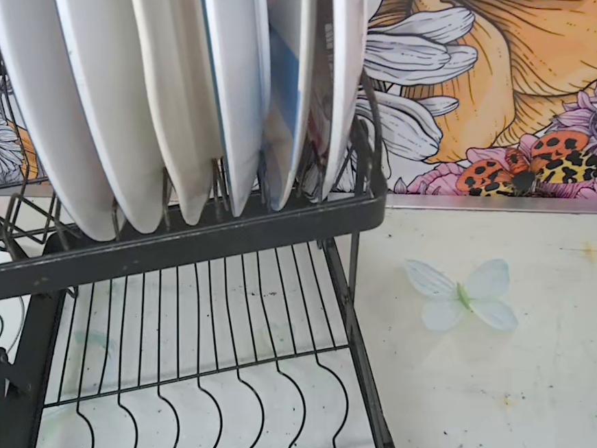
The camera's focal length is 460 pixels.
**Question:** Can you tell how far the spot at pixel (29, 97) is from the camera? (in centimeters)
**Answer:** 15.0 centimeters

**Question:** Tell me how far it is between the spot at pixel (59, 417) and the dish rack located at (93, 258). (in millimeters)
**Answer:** 277 millimeters

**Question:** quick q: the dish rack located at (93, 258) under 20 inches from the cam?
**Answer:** yes

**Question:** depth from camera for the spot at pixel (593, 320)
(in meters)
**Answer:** 0.437 meters

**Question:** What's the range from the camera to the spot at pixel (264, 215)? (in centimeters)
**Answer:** 20.4 centimeters

